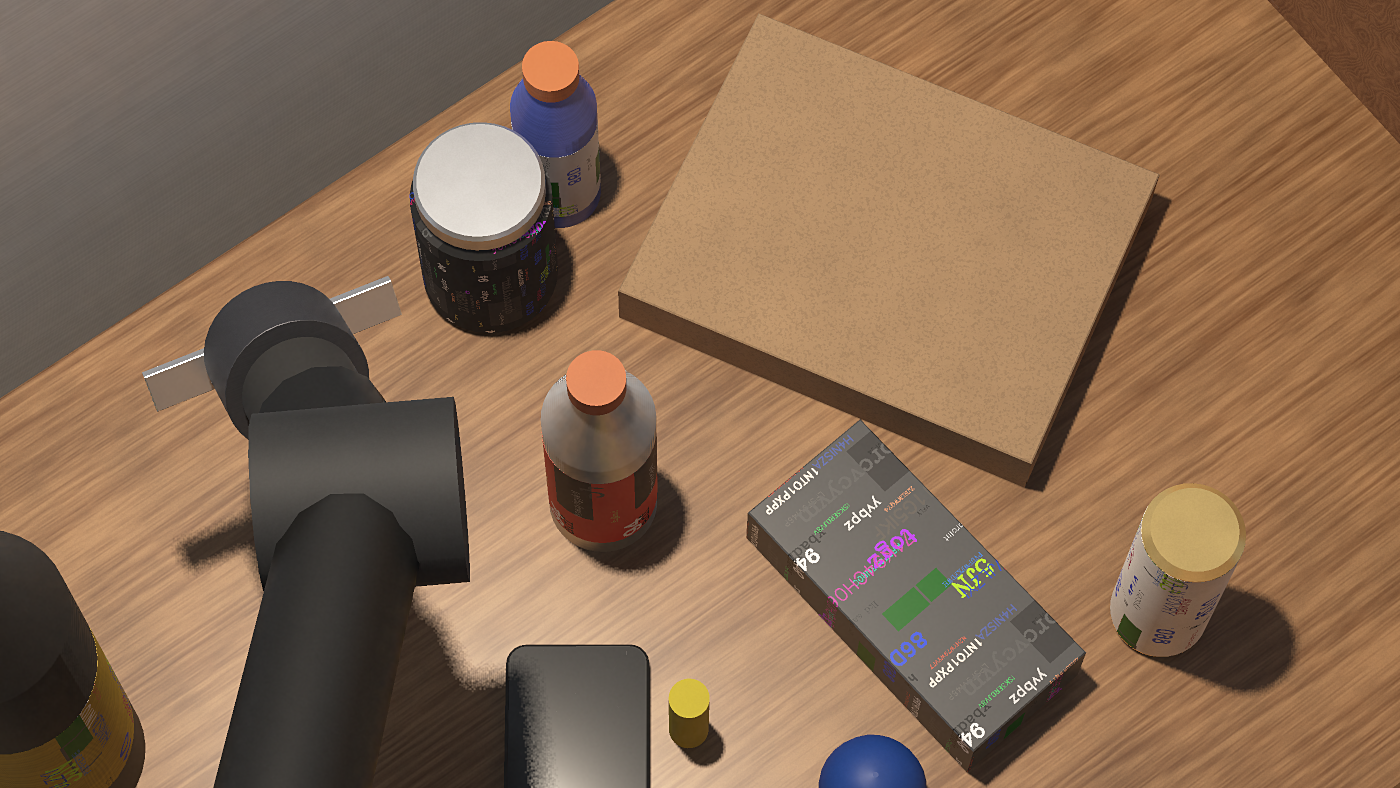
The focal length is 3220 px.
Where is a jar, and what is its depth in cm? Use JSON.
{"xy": [484, 227], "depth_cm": 169.7}
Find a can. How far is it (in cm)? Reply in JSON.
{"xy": [1177, 569], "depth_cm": 161.8}
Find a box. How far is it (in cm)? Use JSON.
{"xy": [888, 248], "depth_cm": 178.8}
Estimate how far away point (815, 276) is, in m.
1.78
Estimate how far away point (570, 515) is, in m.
1.72
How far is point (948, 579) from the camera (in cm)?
171.1
